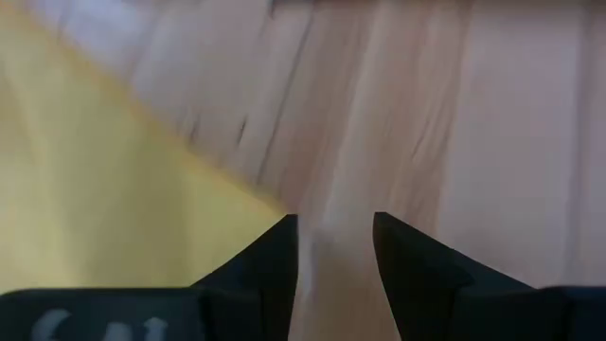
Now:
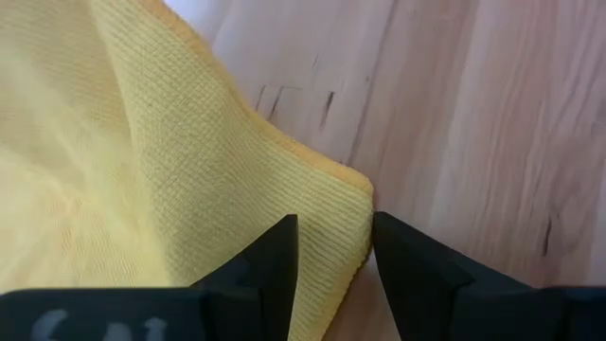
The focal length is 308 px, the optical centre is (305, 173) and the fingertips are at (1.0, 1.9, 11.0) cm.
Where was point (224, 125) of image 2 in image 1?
[145, 151]
